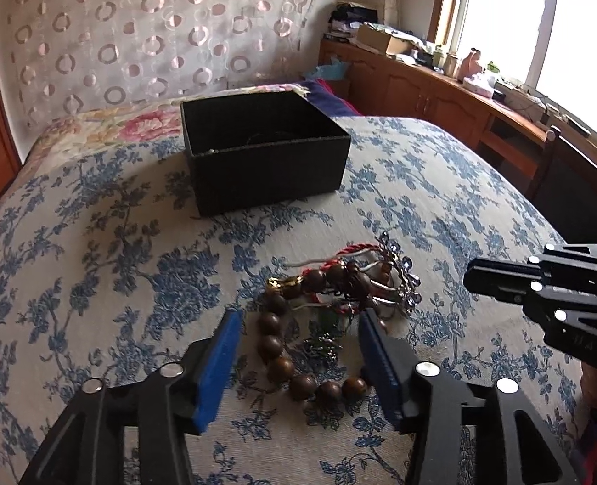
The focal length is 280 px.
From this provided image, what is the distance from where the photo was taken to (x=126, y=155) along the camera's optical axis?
0.27m

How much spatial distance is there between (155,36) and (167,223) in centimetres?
194.5

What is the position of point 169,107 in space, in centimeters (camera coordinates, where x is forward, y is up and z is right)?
(106.5, 60.2, -57.5)

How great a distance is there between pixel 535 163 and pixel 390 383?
1292 mm

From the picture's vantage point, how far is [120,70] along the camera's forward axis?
4.452 ft

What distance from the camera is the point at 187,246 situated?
0.19 metres

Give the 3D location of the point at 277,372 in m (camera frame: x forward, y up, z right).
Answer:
(0.133, -0.066, -0.011)

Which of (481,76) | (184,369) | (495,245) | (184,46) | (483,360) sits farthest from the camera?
(184,46)

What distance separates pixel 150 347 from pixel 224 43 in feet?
6.91

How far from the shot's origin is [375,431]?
12.0 centimetres

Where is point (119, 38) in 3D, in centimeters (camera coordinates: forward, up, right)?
(119.3, 133.2, -116.9)

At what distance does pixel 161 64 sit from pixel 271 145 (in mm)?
1965

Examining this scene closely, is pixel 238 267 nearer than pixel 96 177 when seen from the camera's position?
Yes

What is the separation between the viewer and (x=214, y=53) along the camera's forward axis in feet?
5.30

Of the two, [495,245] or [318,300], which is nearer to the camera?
[318,300]

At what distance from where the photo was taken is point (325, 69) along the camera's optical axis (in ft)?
5.32

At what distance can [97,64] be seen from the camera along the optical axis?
123.3 cm

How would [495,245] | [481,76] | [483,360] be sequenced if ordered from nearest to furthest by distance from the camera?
1. [483,360]
2. [495,245]
3. [481,76]

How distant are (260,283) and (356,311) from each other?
2.49 inches

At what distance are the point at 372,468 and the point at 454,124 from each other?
1485 mm

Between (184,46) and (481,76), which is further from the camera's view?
(184,46)

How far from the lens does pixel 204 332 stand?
0.15 metres

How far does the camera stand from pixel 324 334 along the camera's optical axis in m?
0.15
